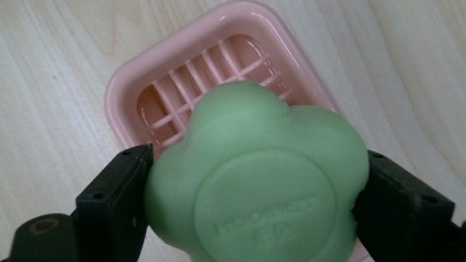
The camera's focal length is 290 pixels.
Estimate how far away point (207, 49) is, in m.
0.128
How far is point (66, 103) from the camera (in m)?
0.157
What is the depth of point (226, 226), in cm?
7.2
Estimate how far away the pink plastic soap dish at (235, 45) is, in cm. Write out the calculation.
Actual size ≈ 8.4 cm
Opposite edges: (106, 100), (300, 52)
Size in the image = √((300 − 106)² + (100 − 52)²) = 200 px
Depth = focal length × actual size / size in the image = 290 × 8.4 / 200 = 12.2 cm
